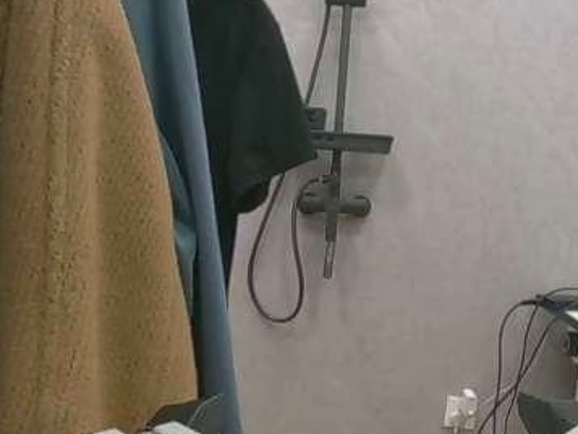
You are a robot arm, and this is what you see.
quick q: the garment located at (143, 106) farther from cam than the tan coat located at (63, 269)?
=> yes
